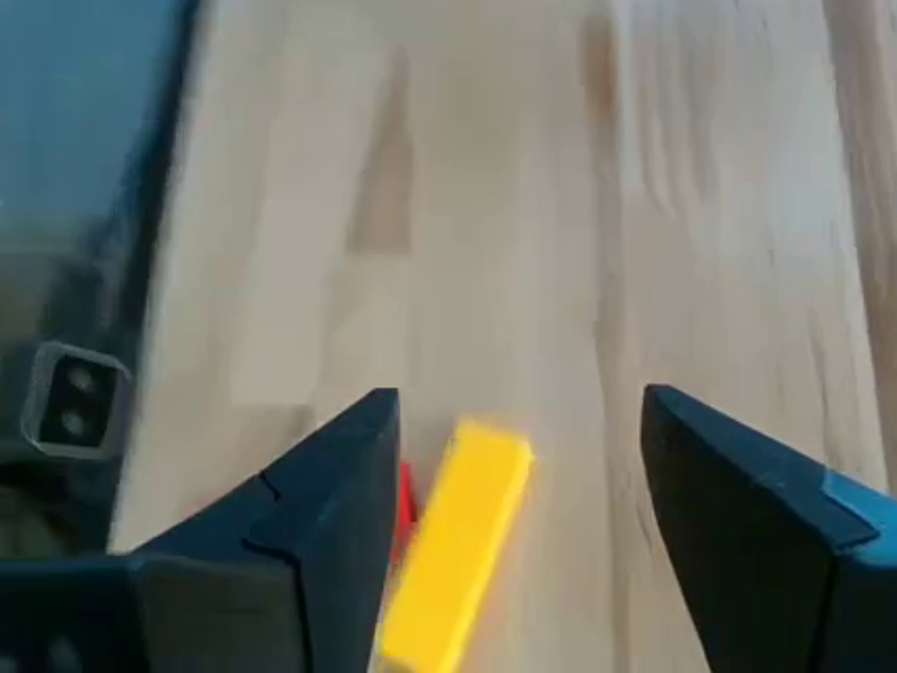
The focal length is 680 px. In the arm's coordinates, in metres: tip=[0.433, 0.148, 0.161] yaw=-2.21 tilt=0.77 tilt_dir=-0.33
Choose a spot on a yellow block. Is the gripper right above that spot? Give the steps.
Yellow block: pixel (485, 464)
Where the gripper would land: (617, 496)
Offset right in the image ≈ -0.047 m
Offset up in the image ≈ 0.011 m
Image right, in the arm's axes = (cos(yaw), sin(yaw)) = (cos(-2.21), sin(-2.21)) = (-0.597, -0.803)
Image up, in the arm's axes = (-sin(yaw), cos(yaw)) = (0.803, -0.597)
Move = offset right * image right + offset up * image up = -0.047 * (-0.597, -0.803) + 0.011 * (0.803, -0.597) = (0.037, 0.031) m
Target = tip + move = (0.433, 0.148) + (0.037, 0.031) = (0.470, 0.179) m
Distance to move = sqrt(0.037^2 + 0.031^2) = 0.048 m
Lined up (within 0.02 m)? 0.048 >= 0.02, so no
